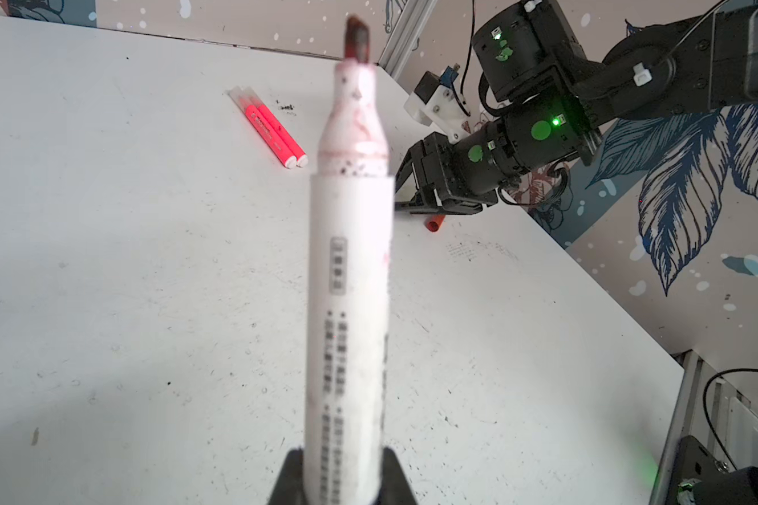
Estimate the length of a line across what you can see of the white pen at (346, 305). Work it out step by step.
Actual size ≈ 1.3 cm
Endpoints: (308, 305), (388, 307)
Apparent size = √((388 - 308)² + (307 - 305)²) = 80 px
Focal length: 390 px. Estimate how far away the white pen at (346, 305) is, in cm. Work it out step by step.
Depth = focal length × actual size / apparent size = 390 × 1.3 / 80 = 6.3 cm
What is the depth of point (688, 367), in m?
0.55
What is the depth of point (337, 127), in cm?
6.0
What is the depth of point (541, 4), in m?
0.31
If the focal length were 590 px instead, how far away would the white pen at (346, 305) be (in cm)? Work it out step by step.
Depth = focal length × actual size / apparent size = 590 × 1.3 / 80 = 9.6 cm
